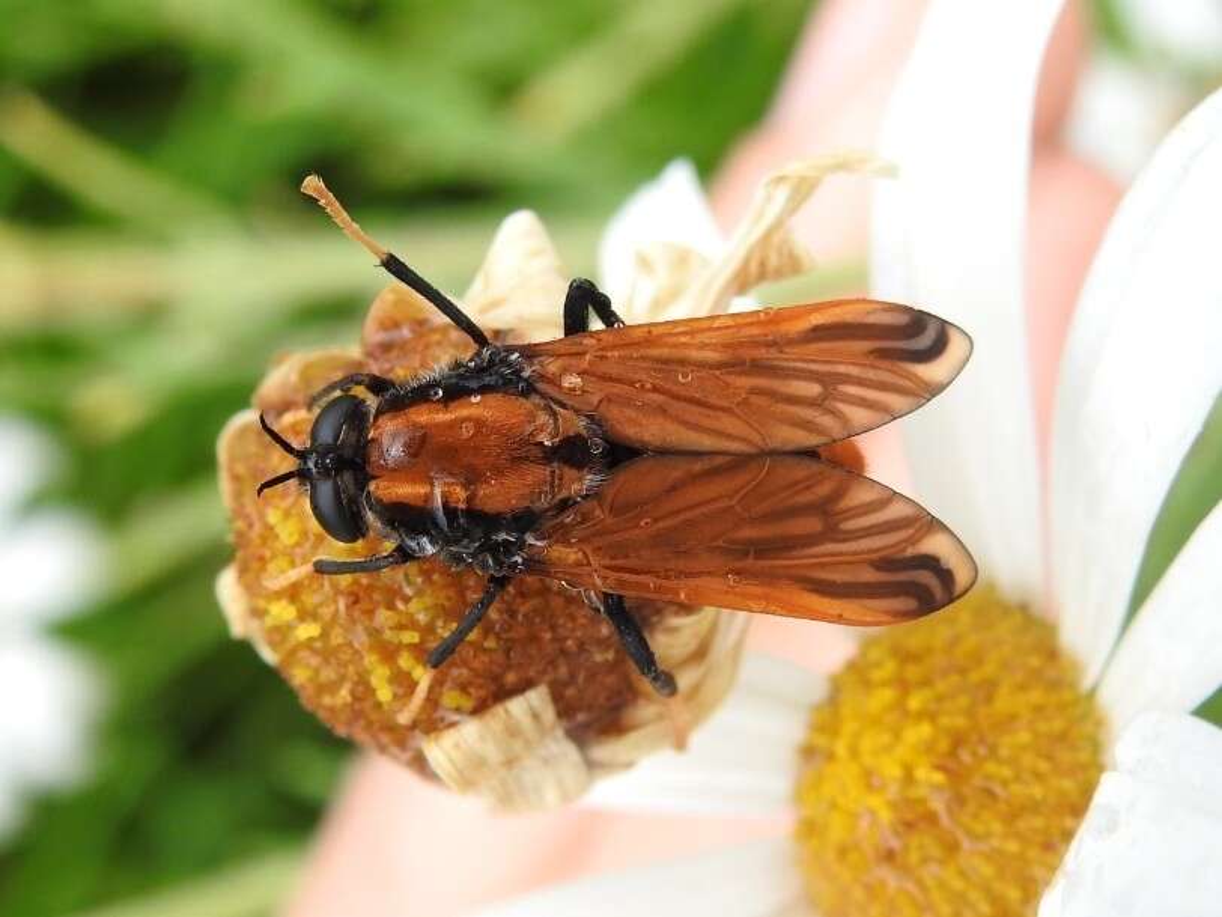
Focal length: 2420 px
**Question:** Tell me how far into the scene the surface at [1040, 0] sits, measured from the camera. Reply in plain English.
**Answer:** 8.0 cm.

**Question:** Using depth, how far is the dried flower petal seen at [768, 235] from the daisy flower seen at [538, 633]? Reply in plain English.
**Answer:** About 1.6 cm apart.

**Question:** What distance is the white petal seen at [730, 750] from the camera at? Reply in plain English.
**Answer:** The camera is 9.1 cm from the white petal seen at [730, 750].

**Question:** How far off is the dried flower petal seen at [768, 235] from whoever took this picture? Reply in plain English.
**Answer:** Maybe 8.2 cm.

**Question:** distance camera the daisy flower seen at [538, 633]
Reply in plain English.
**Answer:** The camera is 8.2 cm from the daisy flower seen at [538, 633].

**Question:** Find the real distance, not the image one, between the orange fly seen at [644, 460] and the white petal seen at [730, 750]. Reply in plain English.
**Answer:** I'd say 1.6 cm.

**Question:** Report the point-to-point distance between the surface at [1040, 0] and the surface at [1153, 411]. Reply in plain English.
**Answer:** That's roughly 1.4 cm.

